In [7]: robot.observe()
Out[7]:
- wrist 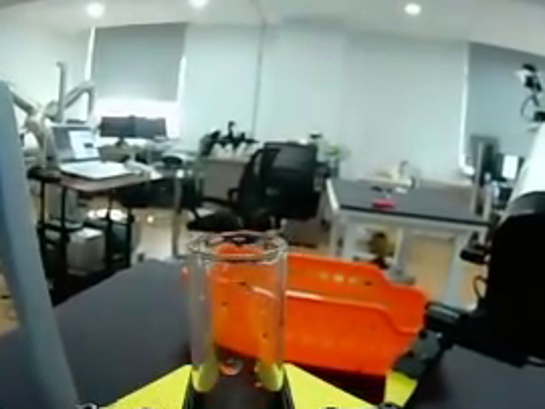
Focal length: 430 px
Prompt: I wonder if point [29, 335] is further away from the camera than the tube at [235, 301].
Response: Yes

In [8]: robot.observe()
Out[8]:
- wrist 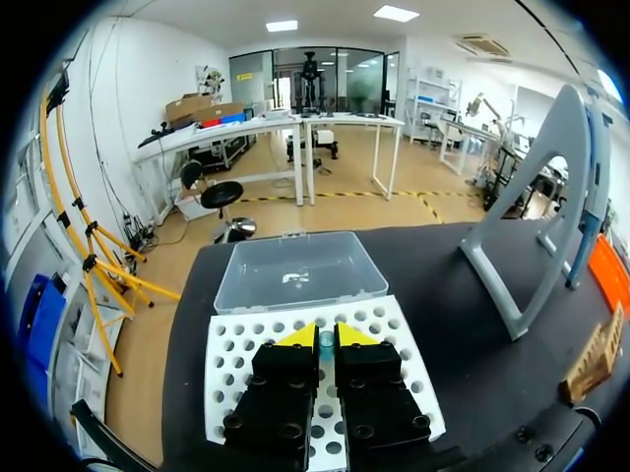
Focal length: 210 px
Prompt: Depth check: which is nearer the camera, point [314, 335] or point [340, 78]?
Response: Point [314, 335]

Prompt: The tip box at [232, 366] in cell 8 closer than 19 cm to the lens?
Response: Yes

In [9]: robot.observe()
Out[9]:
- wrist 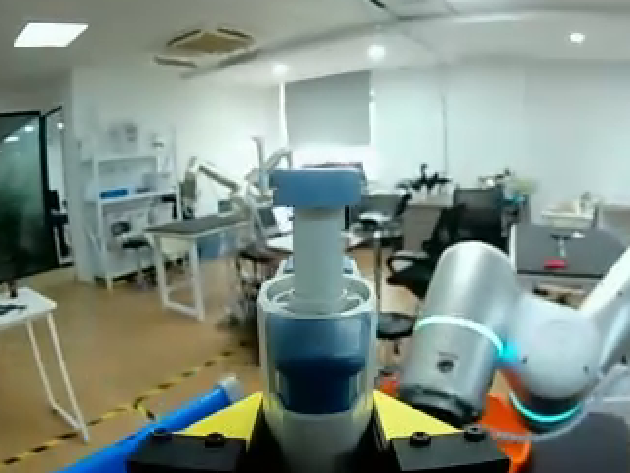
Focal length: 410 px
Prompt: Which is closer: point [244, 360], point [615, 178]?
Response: Point [244, 360]

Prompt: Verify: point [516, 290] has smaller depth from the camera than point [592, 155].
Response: Yes

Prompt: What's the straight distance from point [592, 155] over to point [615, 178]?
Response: 43 cm

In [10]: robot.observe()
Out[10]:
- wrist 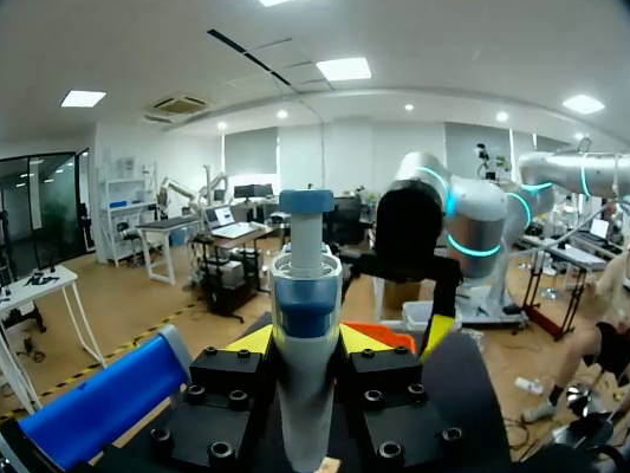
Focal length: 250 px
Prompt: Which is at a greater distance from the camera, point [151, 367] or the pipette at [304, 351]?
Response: Point [151, 367]

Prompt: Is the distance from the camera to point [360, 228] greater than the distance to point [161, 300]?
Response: Yes

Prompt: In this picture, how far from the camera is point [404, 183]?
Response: 23 cm

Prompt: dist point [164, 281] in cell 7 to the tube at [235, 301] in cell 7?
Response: 59 cm

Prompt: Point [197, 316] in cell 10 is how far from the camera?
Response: 211 cm

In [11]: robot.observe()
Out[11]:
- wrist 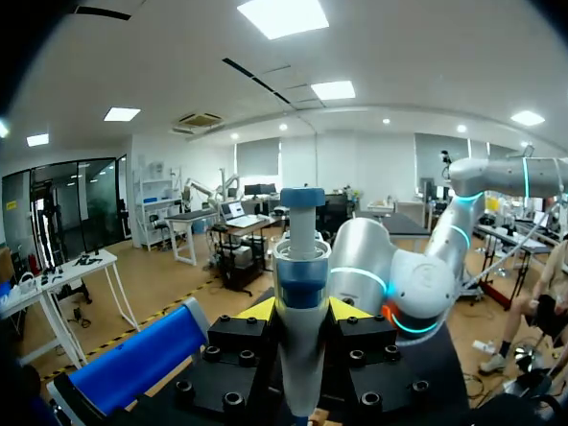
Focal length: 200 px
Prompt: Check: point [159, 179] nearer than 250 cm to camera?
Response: No

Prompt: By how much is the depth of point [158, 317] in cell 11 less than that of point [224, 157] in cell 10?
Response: 434 cm

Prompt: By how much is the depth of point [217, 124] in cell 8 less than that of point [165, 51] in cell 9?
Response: 283 cm

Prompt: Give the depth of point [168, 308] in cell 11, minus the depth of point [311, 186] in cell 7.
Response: -156 cm

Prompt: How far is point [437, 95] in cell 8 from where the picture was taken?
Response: 319 cm

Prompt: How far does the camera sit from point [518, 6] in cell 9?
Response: 299 cm

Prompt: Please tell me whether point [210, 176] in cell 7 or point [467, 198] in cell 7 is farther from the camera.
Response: Point [467, 198] in cell 7

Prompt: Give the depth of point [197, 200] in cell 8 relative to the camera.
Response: 153 cm

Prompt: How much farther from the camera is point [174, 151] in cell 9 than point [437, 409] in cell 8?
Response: 499 cm

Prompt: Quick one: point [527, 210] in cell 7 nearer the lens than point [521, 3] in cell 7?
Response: Yes

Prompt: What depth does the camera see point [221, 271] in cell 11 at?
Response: 260 cm

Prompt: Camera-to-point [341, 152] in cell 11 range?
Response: 496 cm

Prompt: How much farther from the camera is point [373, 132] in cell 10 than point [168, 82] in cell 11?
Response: 293 cm

